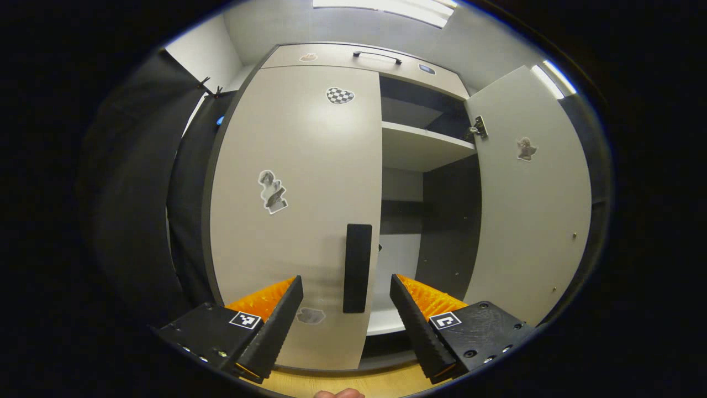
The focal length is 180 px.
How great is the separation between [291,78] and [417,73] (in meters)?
0.27

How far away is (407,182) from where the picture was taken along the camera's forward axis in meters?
0.55

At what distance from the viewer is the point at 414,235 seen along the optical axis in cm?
54.7

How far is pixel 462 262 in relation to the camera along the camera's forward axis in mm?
330

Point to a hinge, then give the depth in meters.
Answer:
(478,131), 0.274 meters

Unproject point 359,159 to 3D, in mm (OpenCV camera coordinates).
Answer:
(9, -63, 229)

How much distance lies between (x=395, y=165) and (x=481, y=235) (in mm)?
314

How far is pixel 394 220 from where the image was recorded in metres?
0.54

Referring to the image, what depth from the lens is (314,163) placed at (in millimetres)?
219

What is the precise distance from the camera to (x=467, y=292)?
282 mm

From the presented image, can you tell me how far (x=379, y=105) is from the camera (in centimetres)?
24.6

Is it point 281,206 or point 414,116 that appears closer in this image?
point 281,206

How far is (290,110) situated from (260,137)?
0.06m

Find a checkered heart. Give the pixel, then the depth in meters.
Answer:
(339, 95), 0.236 meters

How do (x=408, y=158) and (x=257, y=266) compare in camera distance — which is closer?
(x=257, y=266)

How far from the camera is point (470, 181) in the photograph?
32.9 cm

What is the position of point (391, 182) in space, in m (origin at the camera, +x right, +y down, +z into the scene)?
(0.121, -0.068, 0.537)

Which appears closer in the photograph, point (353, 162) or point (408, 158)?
point (353, 162)

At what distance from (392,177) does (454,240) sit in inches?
11.04
